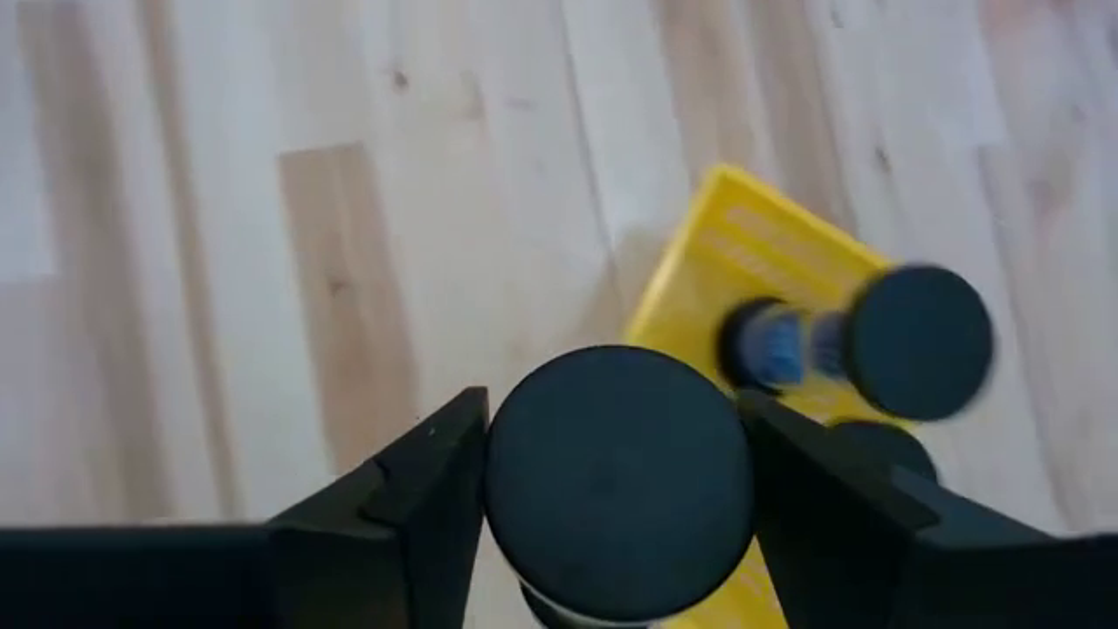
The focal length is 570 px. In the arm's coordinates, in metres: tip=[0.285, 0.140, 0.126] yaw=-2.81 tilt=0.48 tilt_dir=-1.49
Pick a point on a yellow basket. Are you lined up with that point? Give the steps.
Yellow basket: at (752, 250)
Where the gripper would land: (614, 412)
Offset right in the image ≈ 0.085 m
Offset up in the image ≈ 0.059 m
Image right, in the arm's axes = (cos(yaw), sin(yaw)) = (cos(-2.81), sin(-2.81)) = (-0.946, -0.326)
Image up, in the arm's axes = (-sin(yaw), cos(yaw)) = (0.326, -0.946)
Move = offset right × image right + offset up × image up = 0.085 × (-0.946, -0.326) + 0.059 × (0.326, -0.946) = (-0.061, -0.084) m
Goal = tip + move = (0.285, 0.140) + (-0.061, -0.084) = (0.224, 0.056) m
Length of the move = √((-0.061)² + (-0.084)²) = 0.104 m
Lined up (within 0.02 m)? 0.104 ≥ 0.02, so no
